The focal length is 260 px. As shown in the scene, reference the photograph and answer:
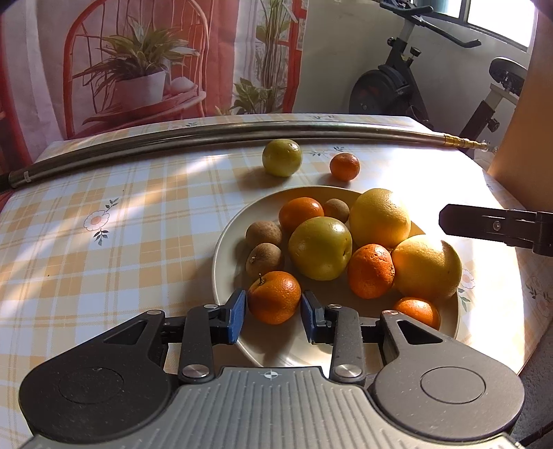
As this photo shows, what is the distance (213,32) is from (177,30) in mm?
125

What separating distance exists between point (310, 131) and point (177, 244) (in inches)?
10.64

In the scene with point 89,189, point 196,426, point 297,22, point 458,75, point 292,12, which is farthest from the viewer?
point 458,75

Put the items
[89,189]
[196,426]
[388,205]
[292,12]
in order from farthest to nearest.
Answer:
[292,12] → [89,189] → [388,205] → [196,426]

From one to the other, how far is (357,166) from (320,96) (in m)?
1.314

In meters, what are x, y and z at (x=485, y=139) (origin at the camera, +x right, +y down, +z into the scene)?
(0.829, -0.368, 0.696)

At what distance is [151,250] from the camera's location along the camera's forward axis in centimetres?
20.7

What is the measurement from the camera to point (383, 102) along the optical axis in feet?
3.615

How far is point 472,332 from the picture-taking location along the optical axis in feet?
0.554

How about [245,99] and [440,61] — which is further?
[440,61]

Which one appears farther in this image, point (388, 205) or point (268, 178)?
point (268, 178)

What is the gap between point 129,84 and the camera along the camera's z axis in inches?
18.55

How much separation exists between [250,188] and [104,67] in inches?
19.10

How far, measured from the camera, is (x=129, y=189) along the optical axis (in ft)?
0.869

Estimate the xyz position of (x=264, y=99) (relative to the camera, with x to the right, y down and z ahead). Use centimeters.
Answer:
(-2.7, -50.7, 88.7)

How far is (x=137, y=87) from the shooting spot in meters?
0.492

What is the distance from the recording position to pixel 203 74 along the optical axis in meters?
0.635

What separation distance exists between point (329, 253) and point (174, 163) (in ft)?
0.787

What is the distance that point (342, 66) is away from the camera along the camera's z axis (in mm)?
1268

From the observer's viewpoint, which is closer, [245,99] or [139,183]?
[139,183]

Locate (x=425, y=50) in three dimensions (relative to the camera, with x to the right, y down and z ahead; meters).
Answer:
(0.827, -0.985, 0.939)

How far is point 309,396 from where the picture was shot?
52 millimetres

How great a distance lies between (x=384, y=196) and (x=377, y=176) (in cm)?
14.8
